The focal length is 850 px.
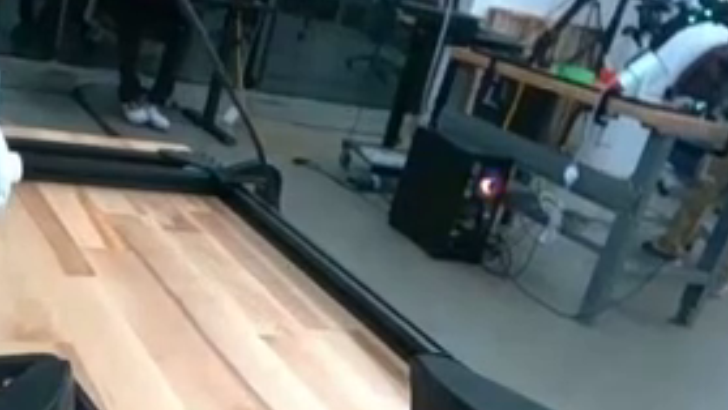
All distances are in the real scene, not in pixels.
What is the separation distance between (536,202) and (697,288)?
674mm

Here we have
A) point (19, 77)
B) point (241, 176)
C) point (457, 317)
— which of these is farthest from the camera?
point (19, 77)

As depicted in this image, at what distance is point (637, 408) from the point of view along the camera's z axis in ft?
8.686

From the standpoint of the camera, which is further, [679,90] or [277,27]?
[277,27]

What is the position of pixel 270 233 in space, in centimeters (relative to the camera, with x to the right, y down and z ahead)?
(-8.6, 2.5, 75.6)

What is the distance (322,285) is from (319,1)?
3899 mm

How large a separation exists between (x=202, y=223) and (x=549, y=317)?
259.9cm

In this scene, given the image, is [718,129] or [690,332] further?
[690,332]

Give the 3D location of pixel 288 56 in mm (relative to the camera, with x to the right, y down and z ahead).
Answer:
(-408, -762, 4444)

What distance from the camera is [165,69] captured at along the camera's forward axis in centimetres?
412.0

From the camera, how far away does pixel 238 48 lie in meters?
4.339

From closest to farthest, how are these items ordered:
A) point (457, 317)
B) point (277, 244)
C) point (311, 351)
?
point (311, 351) < point (277, 244) < point (457, 317)

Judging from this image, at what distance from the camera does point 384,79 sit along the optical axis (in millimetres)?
4603

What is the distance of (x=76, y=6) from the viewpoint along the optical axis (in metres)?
3.896

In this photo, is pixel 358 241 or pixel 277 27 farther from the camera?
pixel 277 27

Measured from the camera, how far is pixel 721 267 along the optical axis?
3.560 metres

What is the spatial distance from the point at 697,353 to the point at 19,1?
3.164m

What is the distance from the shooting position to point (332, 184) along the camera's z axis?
4162 mm

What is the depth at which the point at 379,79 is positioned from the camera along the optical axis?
181.03 inches

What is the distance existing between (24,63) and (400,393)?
3.935m

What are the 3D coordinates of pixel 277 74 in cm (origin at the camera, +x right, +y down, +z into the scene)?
(-46.3, -67.3, 445.9)

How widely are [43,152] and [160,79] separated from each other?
11.482ft

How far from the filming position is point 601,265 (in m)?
3.266
